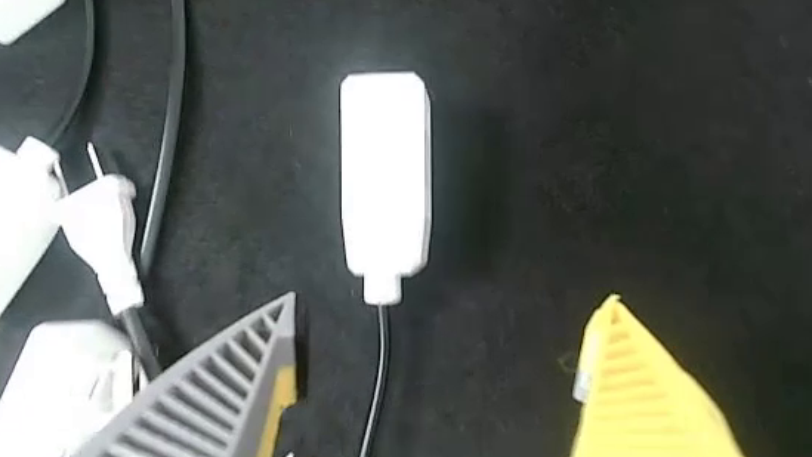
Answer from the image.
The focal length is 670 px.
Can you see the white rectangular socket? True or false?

True

